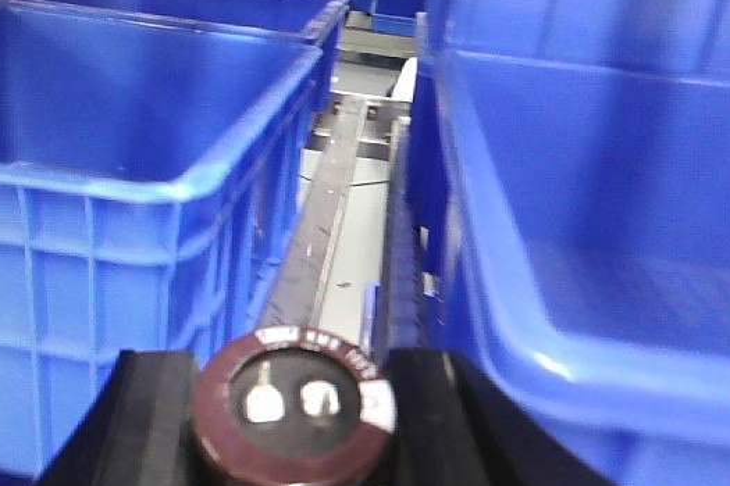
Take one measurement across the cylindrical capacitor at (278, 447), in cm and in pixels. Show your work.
Physical size ≈ 2.3 cm
Endpoints: (200, 447), (384, 447)
Size in pixels = 384 − 200 = 184 px
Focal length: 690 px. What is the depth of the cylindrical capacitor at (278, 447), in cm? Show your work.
Depth = focal length × physical size ÷ size in pixels = 690 × 2.3 ÷ 184 = 8.6 cm
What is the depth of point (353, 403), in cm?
9.3
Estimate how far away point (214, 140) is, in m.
0.681
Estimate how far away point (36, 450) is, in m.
0.318
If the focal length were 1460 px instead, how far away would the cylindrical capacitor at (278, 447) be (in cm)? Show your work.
Depth = focal length × physical size ÷ size in pixels = 1460 × 2.3 ÷ 184 = 18.2 cm
